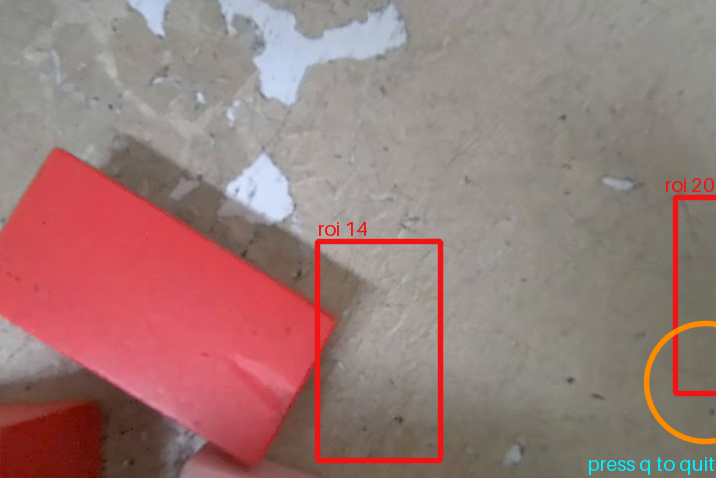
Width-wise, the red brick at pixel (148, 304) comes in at 3.0 centimetres.
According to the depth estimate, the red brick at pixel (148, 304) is 8.7 centimetres from the camera.
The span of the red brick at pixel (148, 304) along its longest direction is 6.0 centimetres.
